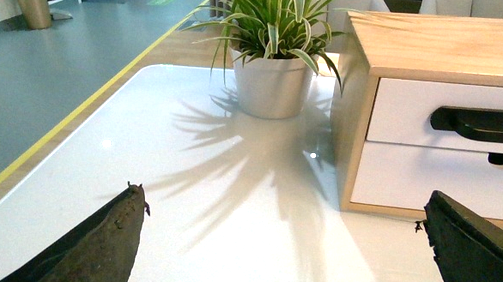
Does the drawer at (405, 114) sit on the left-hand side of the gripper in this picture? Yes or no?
No.
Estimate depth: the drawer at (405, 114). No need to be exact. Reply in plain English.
The camera is 38 cm from the drawer at (405, 114).
